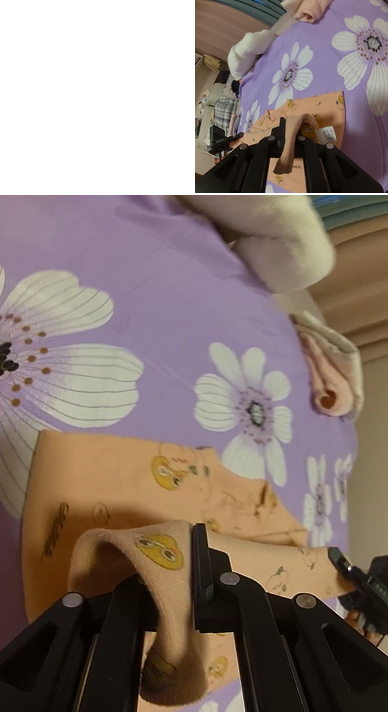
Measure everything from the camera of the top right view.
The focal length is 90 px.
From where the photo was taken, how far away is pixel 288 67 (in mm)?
330

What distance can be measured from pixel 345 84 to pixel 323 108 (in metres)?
0.061

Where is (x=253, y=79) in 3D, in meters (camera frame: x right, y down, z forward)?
(-0.252, -0.115, 0.566)

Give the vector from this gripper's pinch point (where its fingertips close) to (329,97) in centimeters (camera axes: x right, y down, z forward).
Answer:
(7.7, -3.6, 3.1)

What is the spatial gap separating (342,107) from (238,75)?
0.645m

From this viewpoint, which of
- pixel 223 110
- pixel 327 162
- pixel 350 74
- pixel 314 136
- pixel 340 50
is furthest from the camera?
pixel 223 110

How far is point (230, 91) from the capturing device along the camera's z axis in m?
0.888

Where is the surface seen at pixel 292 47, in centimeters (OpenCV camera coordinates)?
(0.8, -19.6, 32.8)

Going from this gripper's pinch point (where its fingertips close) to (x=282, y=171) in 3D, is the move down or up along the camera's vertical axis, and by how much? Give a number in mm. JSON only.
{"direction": "down", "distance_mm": 22}

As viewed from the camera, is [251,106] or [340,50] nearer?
[340,50]

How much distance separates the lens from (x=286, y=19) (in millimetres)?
526

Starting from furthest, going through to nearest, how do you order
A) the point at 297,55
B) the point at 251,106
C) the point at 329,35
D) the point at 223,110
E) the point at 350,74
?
the point at 223,110, the point at 251,106, the point at 297,55, the point at 329,35, the point at 350,74

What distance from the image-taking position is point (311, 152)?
0.202ft

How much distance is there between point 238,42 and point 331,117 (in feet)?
1.880

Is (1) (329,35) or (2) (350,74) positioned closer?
(2) (350,74)

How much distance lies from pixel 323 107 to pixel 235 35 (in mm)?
1438

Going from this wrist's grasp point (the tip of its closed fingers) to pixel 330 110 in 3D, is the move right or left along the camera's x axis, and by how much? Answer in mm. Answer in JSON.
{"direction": "right", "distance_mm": 74}

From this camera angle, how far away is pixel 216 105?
866 mm

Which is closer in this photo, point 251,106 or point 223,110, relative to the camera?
point 251,106

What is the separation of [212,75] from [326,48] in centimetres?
190.4

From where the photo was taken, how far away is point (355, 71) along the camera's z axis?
0.134 metres

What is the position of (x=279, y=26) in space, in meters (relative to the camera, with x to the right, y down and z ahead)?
(-0.083, -0.560, 0.565)

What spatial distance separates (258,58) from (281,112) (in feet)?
1.371

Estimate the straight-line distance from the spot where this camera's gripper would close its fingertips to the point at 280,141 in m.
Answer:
0.053

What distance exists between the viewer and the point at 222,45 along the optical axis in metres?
0.975

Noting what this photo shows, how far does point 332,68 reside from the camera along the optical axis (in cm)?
18.0

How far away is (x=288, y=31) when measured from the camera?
1.141 ft
